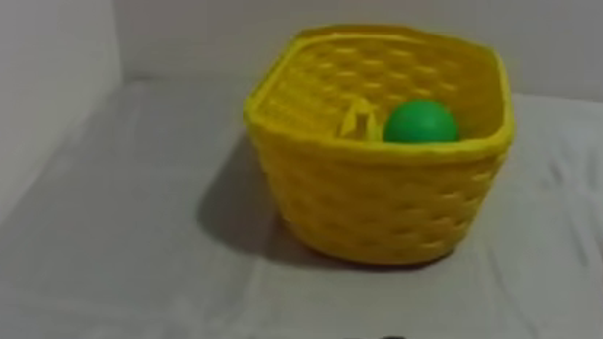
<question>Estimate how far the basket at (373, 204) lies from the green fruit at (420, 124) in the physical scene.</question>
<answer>13.3 cm</answer>
